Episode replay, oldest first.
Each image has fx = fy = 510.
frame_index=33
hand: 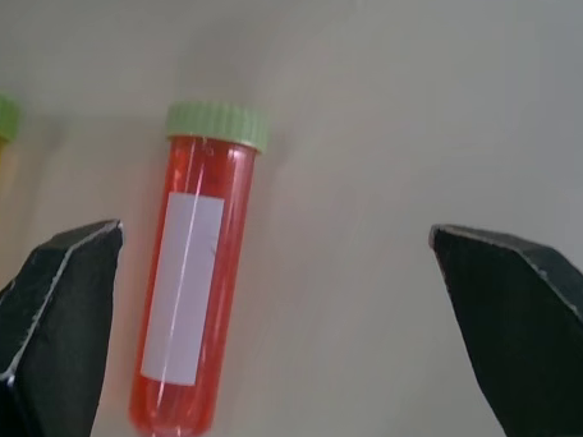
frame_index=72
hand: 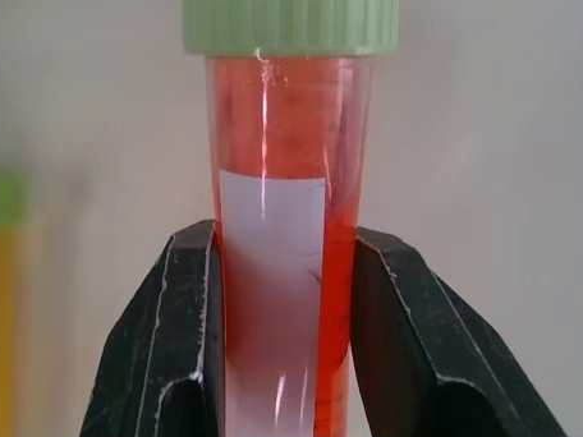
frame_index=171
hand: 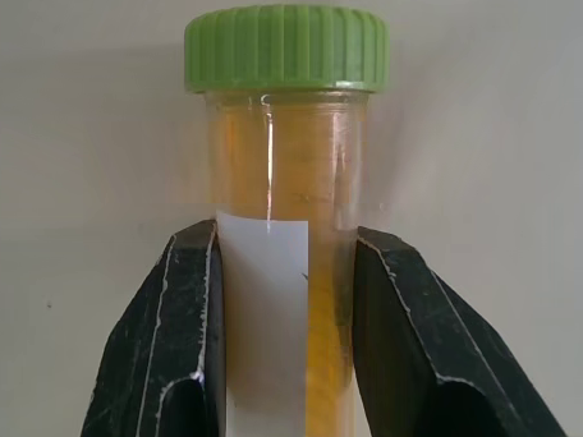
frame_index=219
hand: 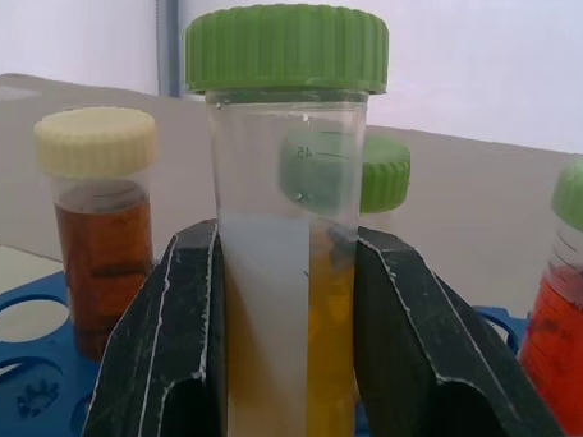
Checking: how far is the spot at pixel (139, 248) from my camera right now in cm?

About 14.5 cm.

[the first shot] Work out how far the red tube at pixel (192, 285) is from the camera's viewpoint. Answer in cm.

The camera is 16.4 cm from the red tube at pixel (192, 285).

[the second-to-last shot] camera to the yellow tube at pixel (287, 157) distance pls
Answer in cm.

Depth: 7.9 cm.

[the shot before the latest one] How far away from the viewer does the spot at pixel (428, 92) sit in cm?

It's roughly 11.2 cm from the lens.

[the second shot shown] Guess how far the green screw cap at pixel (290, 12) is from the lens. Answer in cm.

Looks like 6.8 cm.

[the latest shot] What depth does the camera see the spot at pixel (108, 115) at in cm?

Roughly 14.0 cm.

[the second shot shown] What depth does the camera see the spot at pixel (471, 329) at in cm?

It's roughly 6.9 cm from the lens.

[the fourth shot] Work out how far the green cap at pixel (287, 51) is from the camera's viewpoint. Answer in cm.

Approximately 6.6 cm.

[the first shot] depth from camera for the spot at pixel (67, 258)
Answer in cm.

Depth: 7.2 cm.

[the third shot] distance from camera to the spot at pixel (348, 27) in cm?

Roughly 7.5 cm from the viewpoint.

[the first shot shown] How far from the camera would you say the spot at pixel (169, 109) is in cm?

17.2 cm.

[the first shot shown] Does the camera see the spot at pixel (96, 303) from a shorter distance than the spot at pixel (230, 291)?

Yes.

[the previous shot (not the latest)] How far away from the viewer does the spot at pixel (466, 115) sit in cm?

The spot at pixel (466, 115) sits about 11.3 cm away.

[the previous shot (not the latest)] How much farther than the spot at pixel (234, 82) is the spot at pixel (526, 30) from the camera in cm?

Roughly 3.9 cm.

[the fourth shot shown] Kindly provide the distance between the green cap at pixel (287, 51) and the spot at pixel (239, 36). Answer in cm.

roughly 0.7 cm

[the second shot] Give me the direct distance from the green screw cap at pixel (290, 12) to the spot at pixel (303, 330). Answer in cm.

I'd say 5.0 cm.

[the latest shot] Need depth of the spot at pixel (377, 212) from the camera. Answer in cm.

Estimated at 12.4 cm.

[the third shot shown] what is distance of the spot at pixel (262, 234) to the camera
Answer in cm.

It's roughly 8.0 cm from the lens.

